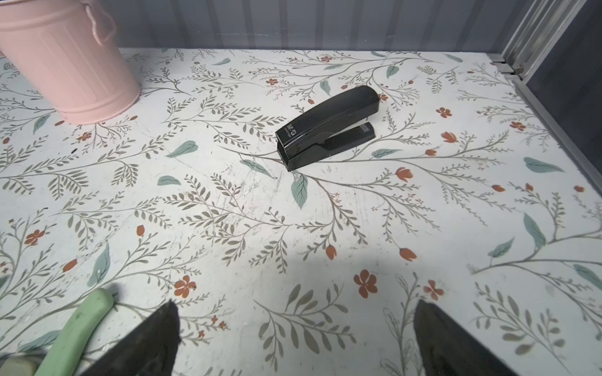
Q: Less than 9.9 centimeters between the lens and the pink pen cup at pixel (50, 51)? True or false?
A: false
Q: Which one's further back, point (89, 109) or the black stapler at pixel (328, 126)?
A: It's point (89, 109).
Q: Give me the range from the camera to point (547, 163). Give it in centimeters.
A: Roughly 23.6 centimeters.
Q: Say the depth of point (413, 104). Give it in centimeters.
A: I'd say 29.3 centimeters.
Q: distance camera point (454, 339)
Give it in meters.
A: 0.075 meters.
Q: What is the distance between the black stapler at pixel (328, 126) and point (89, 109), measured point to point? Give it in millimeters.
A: I'd say 271 millimeters.
